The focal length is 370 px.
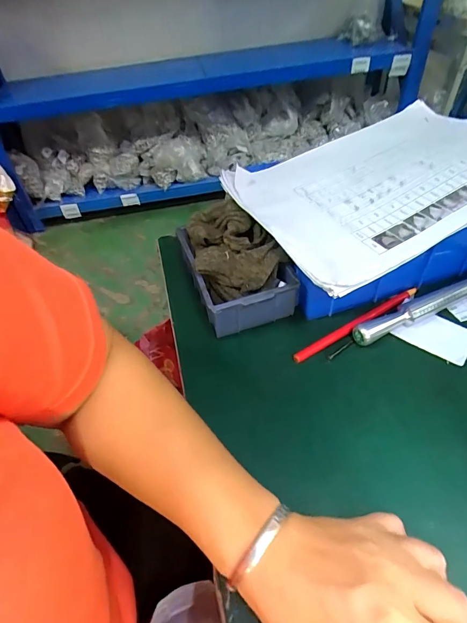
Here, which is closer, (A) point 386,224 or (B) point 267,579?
(B) point 267,579

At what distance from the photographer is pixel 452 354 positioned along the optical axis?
360 millimetres

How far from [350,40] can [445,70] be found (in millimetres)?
461

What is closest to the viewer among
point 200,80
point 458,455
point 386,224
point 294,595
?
point 294,595

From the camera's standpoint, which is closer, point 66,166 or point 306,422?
point 306,422

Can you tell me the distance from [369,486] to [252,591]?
13.4cm

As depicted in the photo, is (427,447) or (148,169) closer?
(427,447)

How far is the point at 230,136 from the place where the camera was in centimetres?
202.6

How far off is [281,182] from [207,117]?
193.0 centimetres

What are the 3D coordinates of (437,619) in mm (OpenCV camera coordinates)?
(107, 161, 192)

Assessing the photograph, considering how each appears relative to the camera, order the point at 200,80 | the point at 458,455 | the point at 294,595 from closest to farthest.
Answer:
the point at 294,595, the point at 458,455, the point at 200,80

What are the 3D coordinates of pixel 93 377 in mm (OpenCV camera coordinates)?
(-95, 45, 250)

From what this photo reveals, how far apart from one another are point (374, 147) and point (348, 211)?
135 mm

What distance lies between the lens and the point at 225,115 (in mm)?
2009

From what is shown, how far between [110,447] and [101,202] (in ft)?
7.369

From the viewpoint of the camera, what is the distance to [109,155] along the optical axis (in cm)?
238.5

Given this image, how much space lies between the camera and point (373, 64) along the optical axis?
1.607 meters

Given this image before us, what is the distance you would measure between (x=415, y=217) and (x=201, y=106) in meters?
2.027

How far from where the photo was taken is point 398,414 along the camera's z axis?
32.8cm

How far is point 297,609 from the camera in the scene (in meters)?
0.190

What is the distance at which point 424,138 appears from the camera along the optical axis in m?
0.434

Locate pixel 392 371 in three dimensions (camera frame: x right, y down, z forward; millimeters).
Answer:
(153, 58, 356)

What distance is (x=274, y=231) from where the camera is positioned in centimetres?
36.3
